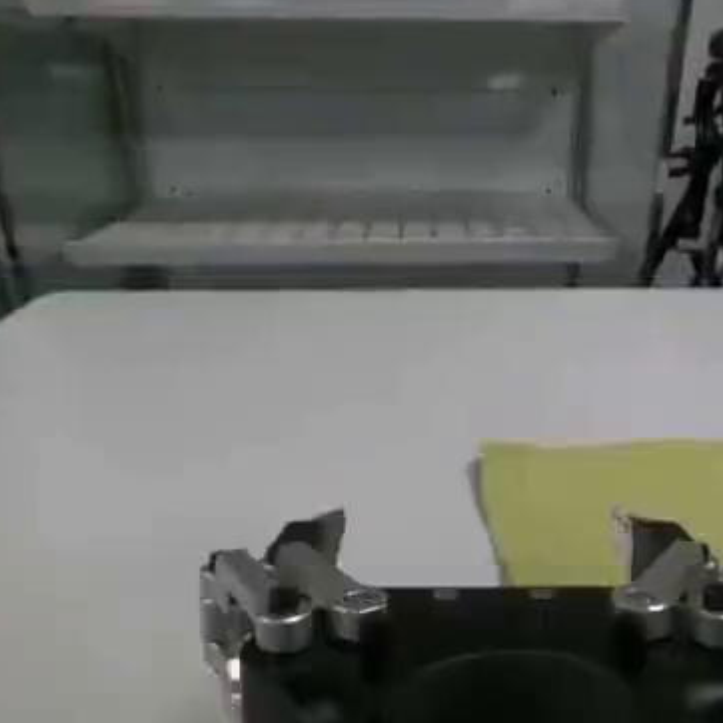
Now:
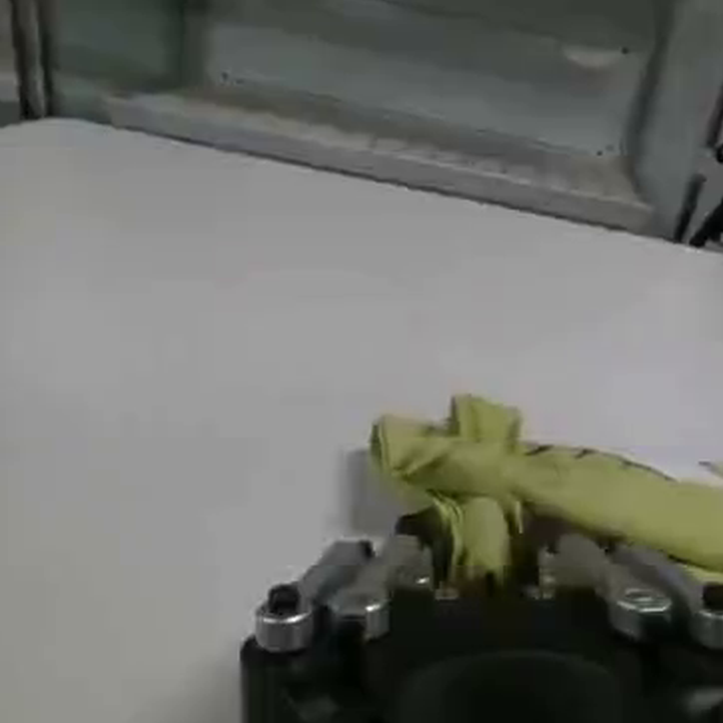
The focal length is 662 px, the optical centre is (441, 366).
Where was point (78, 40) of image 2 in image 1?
[30, 194]
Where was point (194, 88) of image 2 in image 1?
[146, 209]
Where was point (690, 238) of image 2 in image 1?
[653, 253]
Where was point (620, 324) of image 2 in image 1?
[653, 399]
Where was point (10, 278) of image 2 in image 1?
[83, 505]
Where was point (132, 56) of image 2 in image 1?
[81, 193]
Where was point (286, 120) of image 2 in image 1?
[245, 225]
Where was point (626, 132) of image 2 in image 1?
[568, 166]
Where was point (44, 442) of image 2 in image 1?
[198, 697]
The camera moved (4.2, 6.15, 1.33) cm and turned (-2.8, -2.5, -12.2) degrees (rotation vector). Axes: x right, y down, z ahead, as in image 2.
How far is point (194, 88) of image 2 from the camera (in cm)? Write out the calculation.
Match in image 1: (146, 209)
Lens distortion: small
With the camera's turn undone = (146, 209) rotated by (2.8, 2.5, 12.2) degrees = (219, 122)
Disparity in y = 122 - 88 = 34 px
Pixels from centre = 122 - 366 = -244 px
Depth = (focal length * move down - pixels from centre * move ahead) / disparity = (662 * 6.15 - (-244) * 1.33) / 34 = (4071.3 - (-324.52)) / 34 = 4395.82 / 34 = 129.3 cm
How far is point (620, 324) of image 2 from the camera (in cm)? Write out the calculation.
Match in image 1: (653, 399)
Lens distortion: small
With the camera's turn undone = (653, 399) rotated by (2.8, 2.5, 12.2) degrees = (676, 415)
Disparity in y = 415 - 324 = 91 px
Pixels from centre = 415 - 366 = 49 px
Depth = (focal length * move down - pixels from centre * move ahead) / disparity = (662 * 6.15 - 49 * 1.33) / 91 = (4071.3 - 65.17) / 91 = 4006.13 / 91 = 44.0 cm
